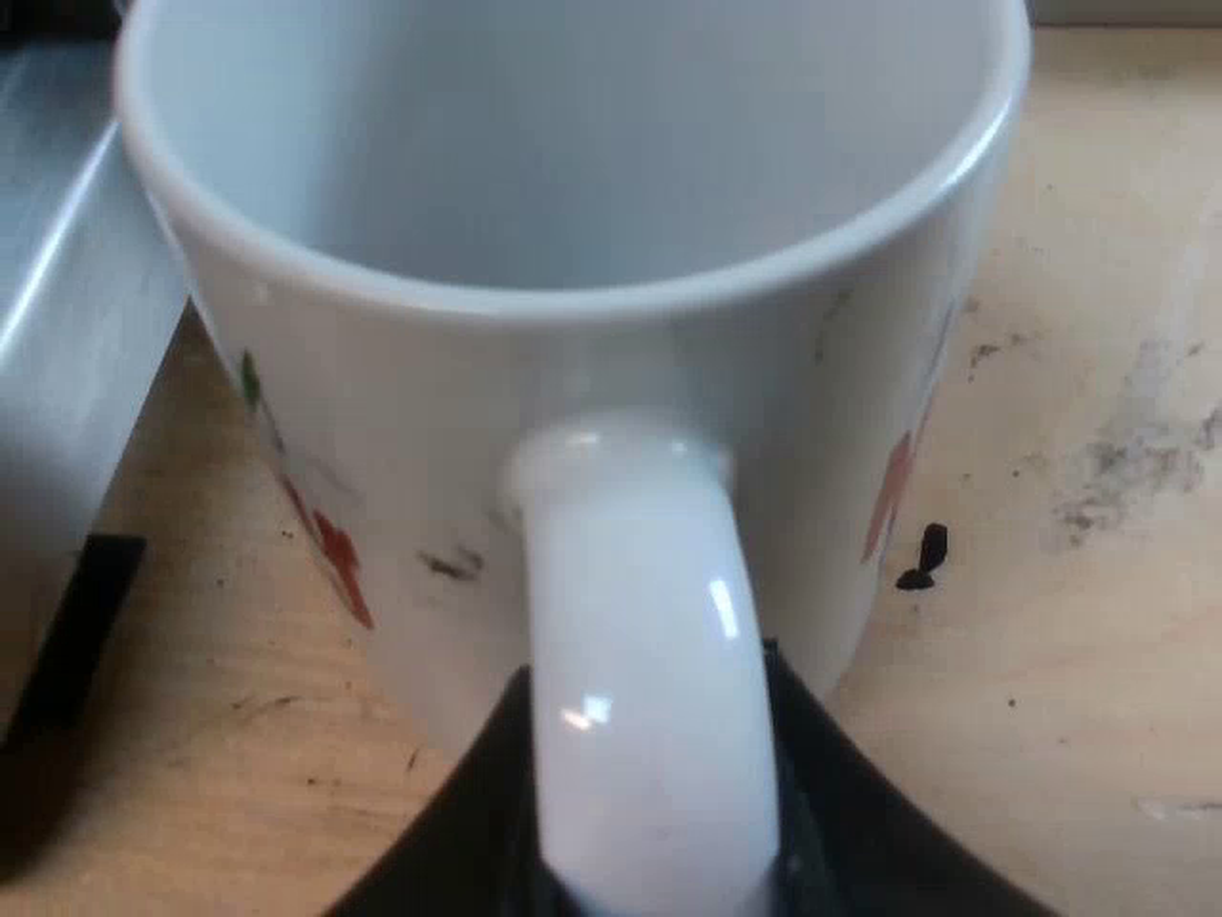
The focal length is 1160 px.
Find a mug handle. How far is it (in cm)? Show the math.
Location: (655, 772)
Endpoints: (534, 677), (760, 655)
Size in the image = √((760 − 534)² + (677 − 655)²) = 227 px
Actual size ≈ 1.6 cm
Depth = focal length × actual size / size in the image = 1160 × 1.6 / 227 = 8.2 cm
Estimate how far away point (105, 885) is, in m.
0.174
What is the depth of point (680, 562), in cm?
8.5
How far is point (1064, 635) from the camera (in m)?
0.179
